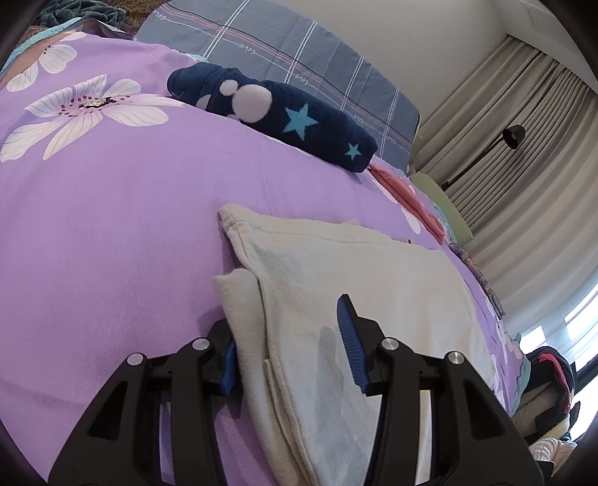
How far away does the cream-white small garment at (355, 284) sit from the point where this was shot, in cm? Tell me briefly.

17.0 cm.

What distance separates the purple floral bedspread at (112, 232) from the cream-white small garment at (355, 284), in cm? Tell me briefly.

Just about 16.5 cm.

what depth is the grey plaid pillow at (299, 49) at
In cm, please. Answer in a sentence.

It's roughly 68.9 cm from the lens.

Where along the depth axis is the pink cloth at (404, 194), counting from the camera, in cm? Answer in a sentence.

Its depth is about 53.2 cm.

